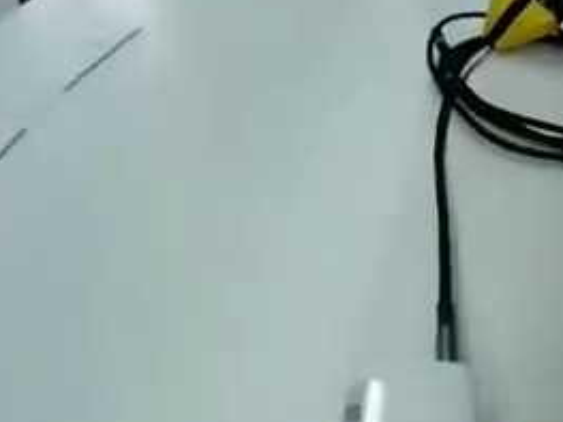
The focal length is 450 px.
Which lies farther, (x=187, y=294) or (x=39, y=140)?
(x=39, y=140)

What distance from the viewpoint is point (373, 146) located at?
22.9cm

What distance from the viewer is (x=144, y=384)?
161 mm

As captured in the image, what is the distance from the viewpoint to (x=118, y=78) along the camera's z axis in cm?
35.8

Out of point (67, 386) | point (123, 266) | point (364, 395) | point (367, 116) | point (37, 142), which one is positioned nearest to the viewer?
point (364, 395)

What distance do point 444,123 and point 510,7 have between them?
0.401 feet

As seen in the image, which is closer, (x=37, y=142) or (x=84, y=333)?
(x=84, y=333)

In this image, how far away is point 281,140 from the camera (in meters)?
0.246

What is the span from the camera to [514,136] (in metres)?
0.214

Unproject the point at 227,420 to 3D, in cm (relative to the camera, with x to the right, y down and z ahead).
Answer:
(-2.2, 7.1, 14.5)

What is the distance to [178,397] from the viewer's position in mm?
155

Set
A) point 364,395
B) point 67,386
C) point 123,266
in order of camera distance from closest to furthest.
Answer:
point 364,395 < point 67,386 < point 123,266

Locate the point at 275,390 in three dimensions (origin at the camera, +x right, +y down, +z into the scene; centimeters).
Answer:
(-0.4, 6.2, 14.9)

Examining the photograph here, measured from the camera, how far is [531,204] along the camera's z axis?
181mm

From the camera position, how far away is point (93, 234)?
227 millimetres

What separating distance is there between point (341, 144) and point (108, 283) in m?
0.136

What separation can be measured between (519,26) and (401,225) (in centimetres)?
18.8

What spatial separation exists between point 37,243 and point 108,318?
0.281ft

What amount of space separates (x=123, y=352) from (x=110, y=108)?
210 mm

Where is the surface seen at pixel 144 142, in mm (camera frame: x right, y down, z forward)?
(-88, -43, 276)

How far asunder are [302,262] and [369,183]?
0.053 m

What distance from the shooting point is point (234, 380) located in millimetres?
155
